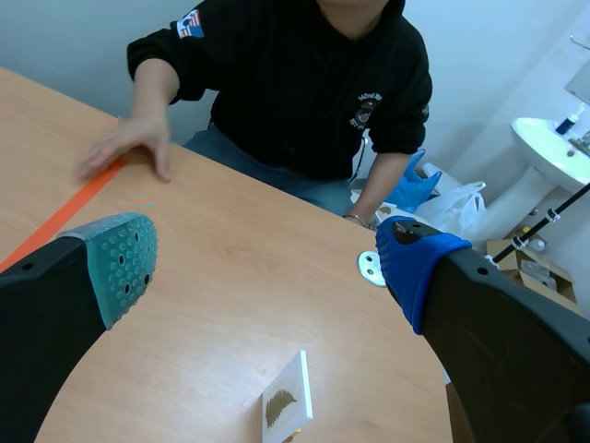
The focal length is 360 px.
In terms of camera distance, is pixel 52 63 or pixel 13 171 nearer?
pixel 13 171

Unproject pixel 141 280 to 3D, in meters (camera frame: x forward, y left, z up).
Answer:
(0.120, 0.053, -0.020)

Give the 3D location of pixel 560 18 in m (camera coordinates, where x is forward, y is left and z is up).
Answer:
(1.677, -1.222, 0.946)

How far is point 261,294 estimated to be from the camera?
20.07 inches

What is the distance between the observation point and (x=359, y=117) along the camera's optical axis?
0.81 m

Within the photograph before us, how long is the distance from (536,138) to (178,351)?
1910 millimetres

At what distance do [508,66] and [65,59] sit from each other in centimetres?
192.7

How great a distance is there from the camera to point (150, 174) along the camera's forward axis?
581 millimetres

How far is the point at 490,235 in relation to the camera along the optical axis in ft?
6.65

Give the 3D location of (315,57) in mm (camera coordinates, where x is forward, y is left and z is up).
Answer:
(698, -29, 315)

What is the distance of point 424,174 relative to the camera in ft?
6.60

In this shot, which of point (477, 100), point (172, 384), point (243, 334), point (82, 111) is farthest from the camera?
point (477, 100)

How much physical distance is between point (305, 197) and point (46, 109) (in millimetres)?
585

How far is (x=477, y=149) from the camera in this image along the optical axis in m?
2.21

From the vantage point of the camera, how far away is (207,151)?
0.90 m

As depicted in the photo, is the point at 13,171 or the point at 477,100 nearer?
the point at 13,171

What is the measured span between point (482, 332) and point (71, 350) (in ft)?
0.33

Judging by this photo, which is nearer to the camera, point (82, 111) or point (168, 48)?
point (82, 111)

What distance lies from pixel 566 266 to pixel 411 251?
2294mm

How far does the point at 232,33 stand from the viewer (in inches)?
27.03

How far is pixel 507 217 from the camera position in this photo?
1947 mm

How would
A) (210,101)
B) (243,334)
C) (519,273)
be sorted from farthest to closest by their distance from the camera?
1. (519,273)
2. (210,101)
3. (243,334)

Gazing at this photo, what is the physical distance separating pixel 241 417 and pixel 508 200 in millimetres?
1956
